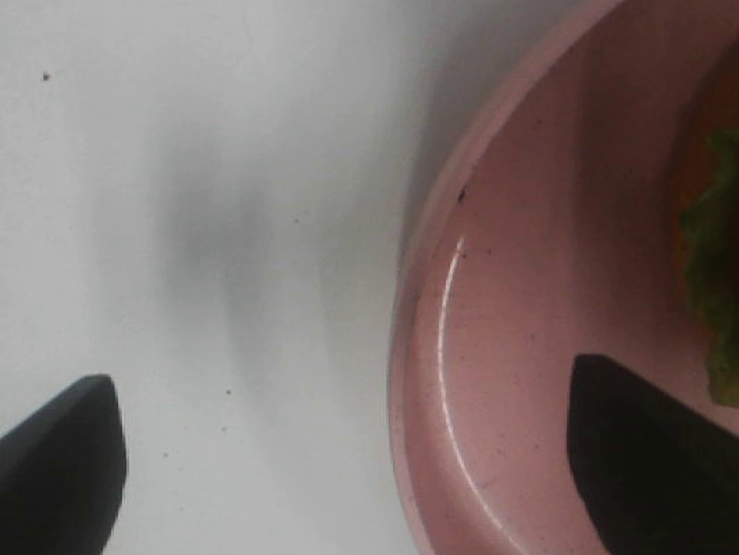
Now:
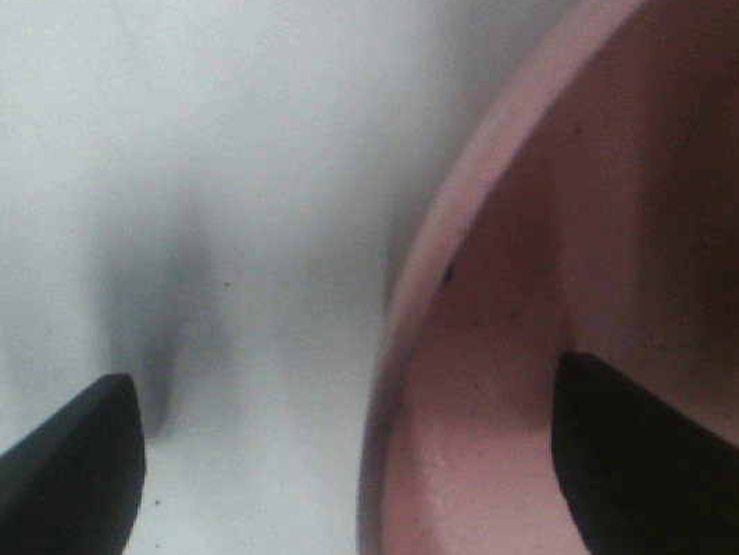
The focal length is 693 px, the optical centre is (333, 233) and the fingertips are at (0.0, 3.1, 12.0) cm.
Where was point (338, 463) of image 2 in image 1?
[365, 358]
